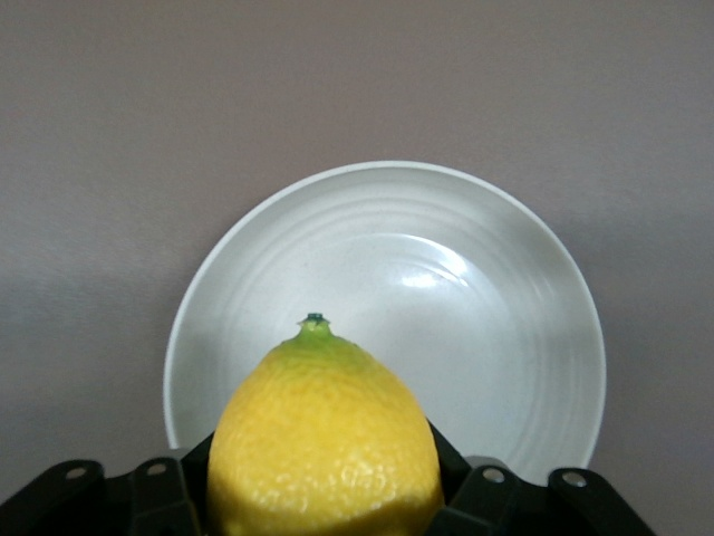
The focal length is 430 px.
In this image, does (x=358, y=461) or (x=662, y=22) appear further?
(x=662, y=22)

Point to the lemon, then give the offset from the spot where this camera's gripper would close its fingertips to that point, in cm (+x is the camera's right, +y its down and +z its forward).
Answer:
(325, 442), offset (0.2, -2.4, -6.7)

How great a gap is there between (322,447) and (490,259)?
13.4 centimetres

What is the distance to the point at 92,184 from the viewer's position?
0.642ft

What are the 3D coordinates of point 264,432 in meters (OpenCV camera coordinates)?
(-0.022, 0.037, 0.100)

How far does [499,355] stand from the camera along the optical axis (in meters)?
0.209

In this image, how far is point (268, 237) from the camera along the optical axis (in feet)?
0.617

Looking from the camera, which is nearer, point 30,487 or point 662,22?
point 30,487

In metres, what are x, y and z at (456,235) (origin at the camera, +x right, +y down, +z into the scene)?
(0.045, -0.017, 0.200)

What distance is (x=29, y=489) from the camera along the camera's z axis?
0.322 ft

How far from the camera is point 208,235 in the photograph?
7.94 inches

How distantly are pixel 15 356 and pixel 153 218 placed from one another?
0.087 metres

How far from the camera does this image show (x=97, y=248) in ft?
0.645

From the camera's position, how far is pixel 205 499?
11.3 centimetres

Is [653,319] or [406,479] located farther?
[653,319]

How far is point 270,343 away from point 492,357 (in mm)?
106

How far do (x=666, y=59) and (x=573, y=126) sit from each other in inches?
2.53

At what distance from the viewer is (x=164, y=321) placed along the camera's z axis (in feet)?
0.658
